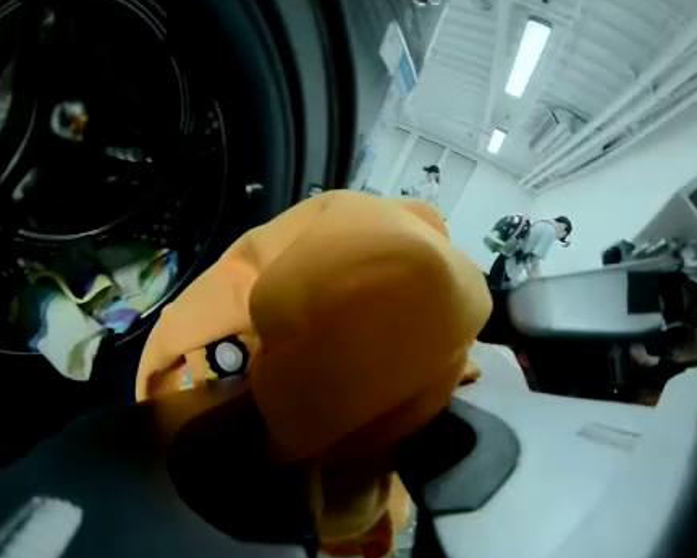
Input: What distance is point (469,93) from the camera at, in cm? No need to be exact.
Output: 282 centimetres
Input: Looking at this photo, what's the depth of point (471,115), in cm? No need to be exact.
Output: 343 centimetres
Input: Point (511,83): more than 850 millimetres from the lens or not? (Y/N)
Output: Y
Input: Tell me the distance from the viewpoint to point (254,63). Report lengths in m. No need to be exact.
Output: 0.10 metres
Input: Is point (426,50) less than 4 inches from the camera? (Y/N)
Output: N
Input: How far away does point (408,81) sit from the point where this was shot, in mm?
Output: 214 millimetres
